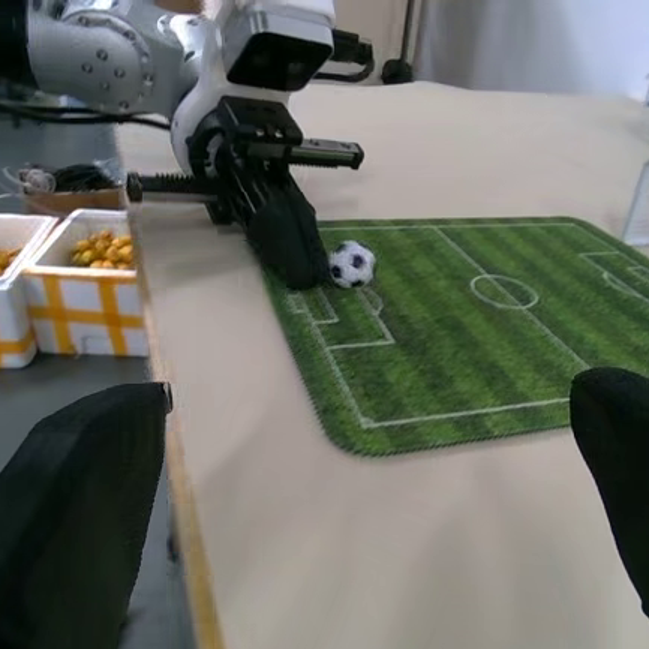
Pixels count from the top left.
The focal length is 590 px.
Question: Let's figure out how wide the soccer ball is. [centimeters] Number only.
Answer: 2.1

